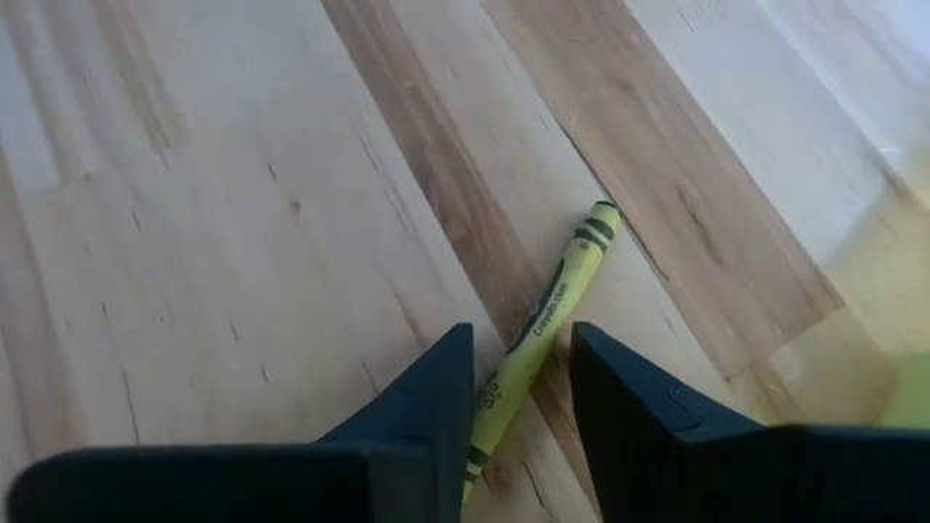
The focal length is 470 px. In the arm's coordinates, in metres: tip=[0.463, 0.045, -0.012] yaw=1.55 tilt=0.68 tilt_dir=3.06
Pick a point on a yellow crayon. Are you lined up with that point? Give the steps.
Yellow crayon: pixel (541, 337)
Where the gripper would land if lowered vertically: (519, 342)
Error right in the picture: about 0.003 m
Error up in the picture: about -0.001 m
Picture right, in the arm's axes = (cos(yaw), sin(yaw)) = (cos(1.55), sin(1.55)) = (0.021, 1.000)
Picture up, in the arm's axes = (-sin(yaw), cos(yaw)) = (-1.000, 0.021)
Move = error right * picture right + error up * picture up = 0.003 * (0.021, 1.000) + (-0.001) * (-1.000, 0.021) = (0.001, 0.003) m
Target = tip + move = (0.463, 0.045) + (0.001, 0.003) = (0.464, 0.048) m
Distance to move = sqrt(0.001^2 + 0.003^2) = 0.003 m
Lined up (within 0.02 m)? 0.003 < 0.02, so yes
